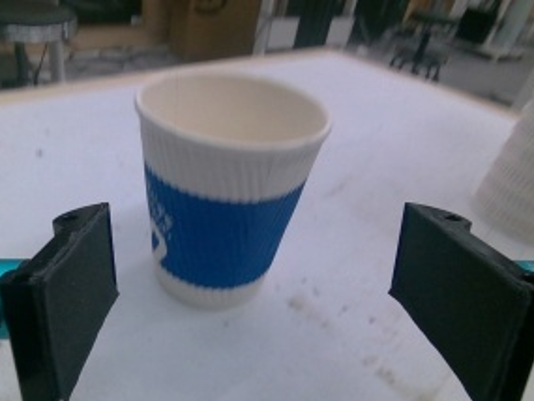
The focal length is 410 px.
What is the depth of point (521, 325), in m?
0.068
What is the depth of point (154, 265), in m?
0.205
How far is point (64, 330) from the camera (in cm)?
7.6
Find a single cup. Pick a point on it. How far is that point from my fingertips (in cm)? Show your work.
Where the fingertips would meet: pixel (253, 251), depth ~ 11.4 cm
Single cup: pixel (231, 188), depth ~ 14.1 cm
Forward = object depth - fingertip depth = 14.1 - 11.4 = 2.7 cm
Right of the fingertips ~ -0.5 cm
Down from the fingertips ~ -2.0 cm
Distance = sqrt(forward**2 + right**2 + down**2) = sqrt(2.7**2 + (-0.5)**2 + (-2.0)**2) = 3.4 cm
